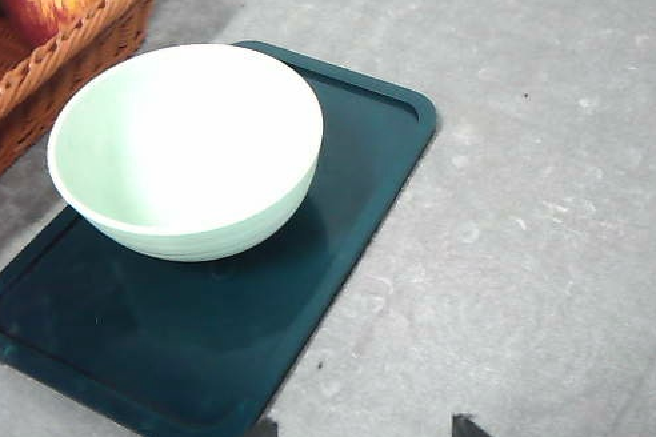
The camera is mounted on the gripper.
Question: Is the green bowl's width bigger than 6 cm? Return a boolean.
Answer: true

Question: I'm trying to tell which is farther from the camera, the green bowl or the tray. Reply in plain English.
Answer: The green bowl, by depth.

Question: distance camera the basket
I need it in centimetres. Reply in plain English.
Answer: 33.5 cm, roughly.

